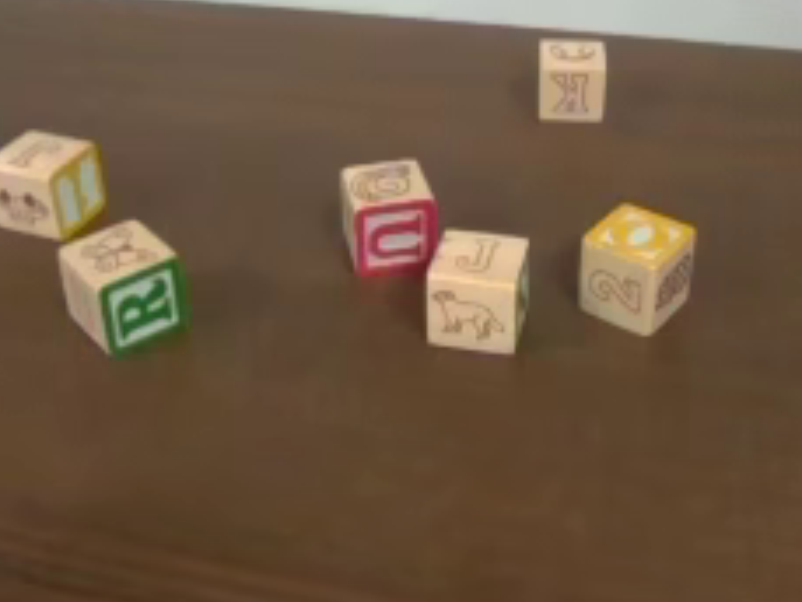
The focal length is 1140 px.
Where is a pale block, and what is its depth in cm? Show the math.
Pixel: (481, 271)
Endpoints: (476, 232), (476, 348)
Size in pixels = 348 - 232 = 116 px
True size ≈ 3.9 cm
Depth = focal length · true size / size in pixels = 1140 · 3.9 / 116 = 38.3 cm
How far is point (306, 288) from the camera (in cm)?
41.9
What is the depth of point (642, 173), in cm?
49.7
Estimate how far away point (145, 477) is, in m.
0.335
